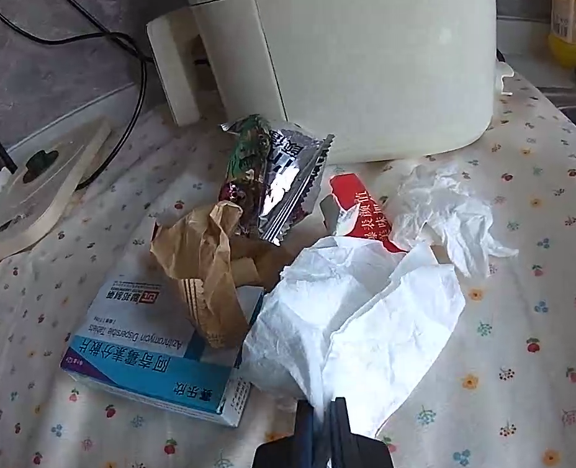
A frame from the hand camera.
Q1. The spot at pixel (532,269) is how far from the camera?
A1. about 16.9 cm

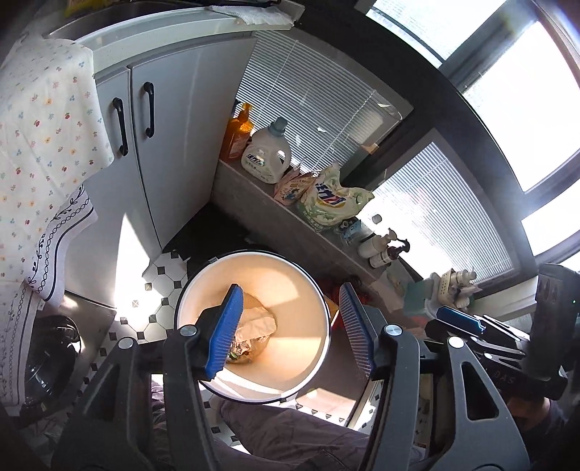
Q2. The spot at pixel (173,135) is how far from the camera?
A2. about 42.2 cm

